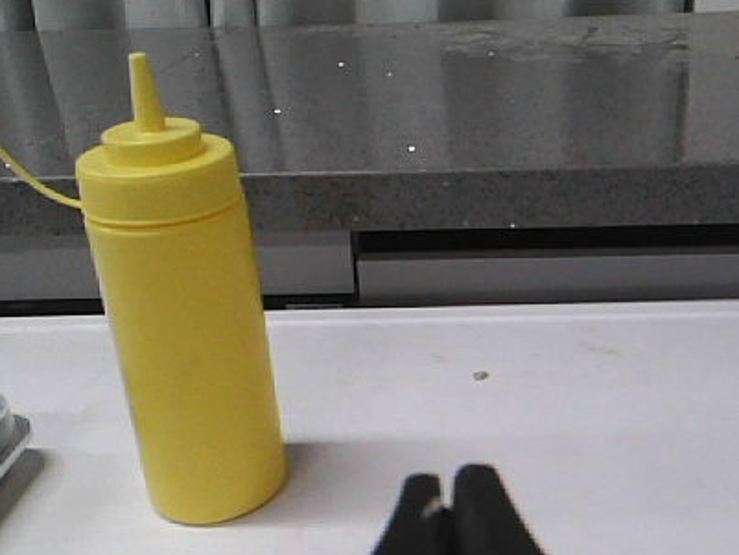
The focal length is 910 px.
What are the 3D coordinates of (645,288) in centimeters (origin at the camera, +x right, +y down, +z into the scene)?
(18.2, 0.7, 58.5)

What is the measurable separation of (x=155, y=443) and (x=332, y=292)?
0.786ft

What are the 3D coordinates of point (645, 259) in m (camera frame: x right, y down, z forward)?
(0.179, -0.012, 0.576)

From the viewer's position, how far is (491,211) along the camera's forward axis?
0.561 meters

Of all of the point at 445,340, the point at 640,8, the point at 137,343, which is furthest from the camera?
the point at 640,8

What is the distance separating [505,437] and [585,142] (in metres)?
0.231

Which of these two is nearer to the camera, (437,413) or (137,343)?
(137,343)

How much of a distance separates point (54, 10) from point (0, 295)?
25.14 inches

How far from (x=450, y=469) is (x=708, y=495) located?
4.69 inches

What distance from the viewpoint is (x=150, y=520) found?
0.417m

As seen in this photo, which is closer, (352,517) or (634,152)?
(352,517)

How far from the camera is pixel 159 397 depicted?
0.380 metres

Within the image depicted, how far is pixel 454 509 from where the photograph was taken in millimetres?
99

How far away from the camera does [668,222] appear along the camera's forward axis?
54.6cm

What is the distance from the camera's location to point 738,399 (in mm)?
465

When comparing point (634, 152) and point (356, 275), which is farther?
point (356, 275)

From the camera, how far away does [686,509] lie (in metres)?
0.389

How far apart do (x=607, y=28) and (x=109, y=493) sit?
766 millimetres

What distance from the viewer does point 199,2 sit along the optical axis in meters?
1.148

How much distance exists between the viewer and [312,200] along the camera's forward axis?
0.574m

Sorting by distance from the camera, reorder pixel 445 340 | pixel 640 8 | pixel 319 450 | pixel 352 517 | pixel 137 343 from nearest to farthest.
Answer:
pixel 137 343 → pixel 352 517 → pixel 319 450 → pixel 445 340 → pixel 640 8

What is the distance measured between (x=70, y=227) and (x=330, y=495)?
10.96 inches

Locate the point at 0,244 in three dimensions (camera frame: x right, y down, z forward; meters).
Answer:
(-0.239, -0.021, 0.622)
